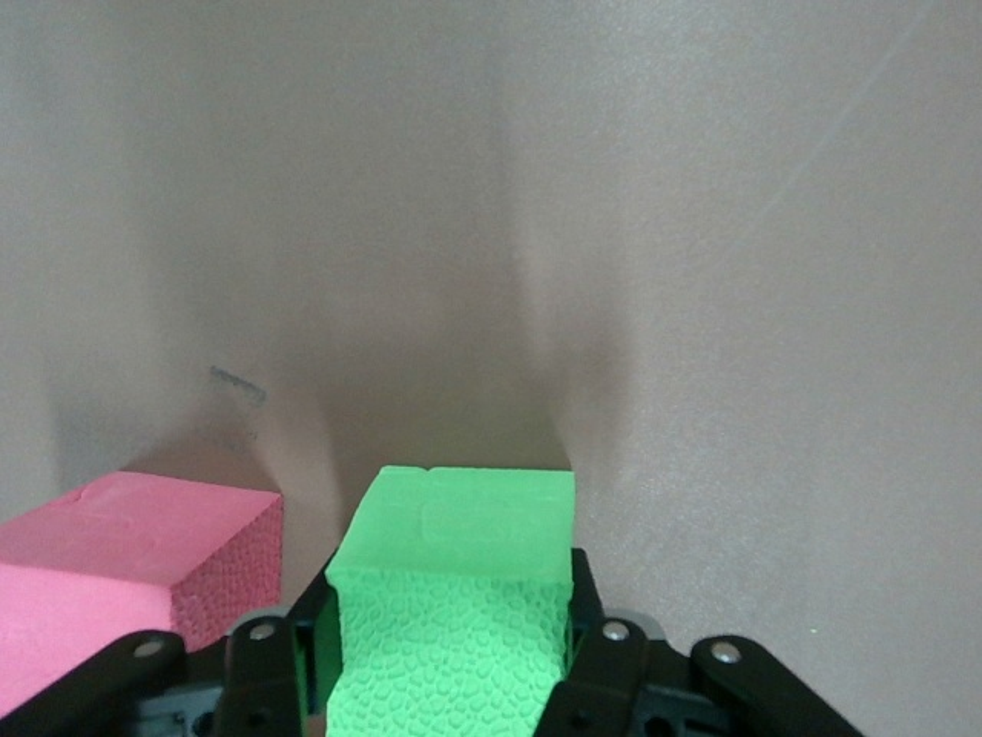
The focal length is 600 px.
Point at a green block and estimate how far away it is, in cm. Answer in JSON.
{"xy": [448, 571], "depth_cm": 13.1}
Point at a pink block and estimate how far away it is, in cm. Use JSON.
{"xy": [134, 551], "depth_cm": 15.1}
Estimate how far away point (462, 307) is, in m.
0.179
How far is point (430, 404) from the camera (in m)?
0.184
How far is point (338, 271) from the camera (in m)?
0.180
